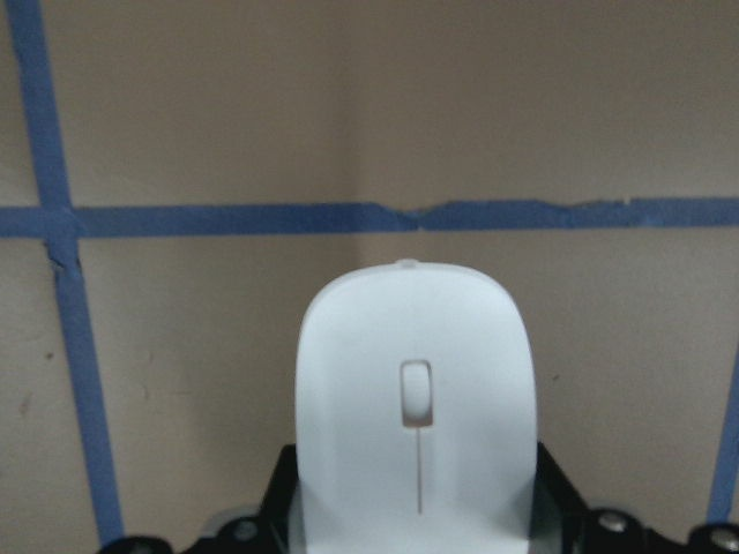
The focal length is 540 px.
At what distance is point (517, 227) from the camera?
18.0 cm

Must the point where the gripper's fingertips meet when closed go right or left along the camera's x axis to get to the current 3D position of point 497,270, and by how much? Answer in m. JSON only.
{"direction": "right", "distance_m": 0.031}

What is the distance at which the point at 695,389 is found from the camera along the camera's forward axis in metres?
0.199

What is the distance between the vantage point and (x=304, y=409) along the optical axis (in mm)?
128

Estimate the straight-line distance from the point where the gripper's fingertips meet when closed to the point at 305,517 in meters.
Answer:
0.040

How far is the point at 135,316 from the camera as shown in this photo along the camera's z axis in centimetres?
18.1

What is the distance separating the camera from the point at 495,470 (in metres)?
0.131

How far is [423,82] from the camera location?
0.545ft

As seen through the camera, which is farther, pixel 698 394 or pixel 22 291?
pixel 698 394

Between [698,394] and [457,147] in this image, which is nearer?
[457,147]

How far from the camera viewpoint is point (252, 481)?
0.200 metres

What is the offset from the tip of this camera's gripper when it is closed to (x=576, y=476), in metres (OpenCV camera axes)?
(0.067, 0.019, 0.046)

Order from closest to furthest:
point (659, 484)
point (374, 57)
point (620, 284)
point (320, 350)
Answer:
point (320, 350), point (374, 57), point (620, 284), point (659, 484)

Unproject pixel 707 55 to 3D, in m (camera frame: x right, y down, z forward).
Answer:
(0.106, -0.070, 0.168)

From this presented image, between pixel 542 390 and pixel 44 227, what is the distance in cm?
17.8

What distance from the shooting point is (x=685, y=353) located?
19.5 cm

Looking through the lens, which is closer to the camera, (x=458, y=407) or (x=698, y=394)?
(x=458, y=407)

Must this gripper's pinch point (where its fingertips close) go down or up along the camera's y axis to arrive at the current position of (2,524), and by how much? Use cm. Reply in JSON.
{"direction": "down", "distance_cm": 3.6}

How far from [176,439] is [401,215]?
11.4 cm

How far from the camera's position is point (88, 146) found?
0.545 feet

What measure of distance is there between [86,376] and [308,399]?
103 millimetres

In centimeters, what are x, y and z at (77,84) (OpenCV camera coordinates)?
(-8.9, -5.8, 16.1)

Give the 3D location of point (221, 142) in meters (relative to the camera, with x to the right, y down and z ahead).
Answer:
(-0.047, -0.042, 0.168)

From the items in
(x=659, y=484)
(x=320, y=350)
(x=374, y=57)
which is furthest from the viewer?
(x=659, y=484)

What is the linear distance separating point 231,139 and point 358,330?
8.0 cm

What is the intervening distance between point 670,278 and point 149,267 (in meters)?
0.178

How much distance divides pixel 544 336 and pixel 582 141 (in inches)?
2.66
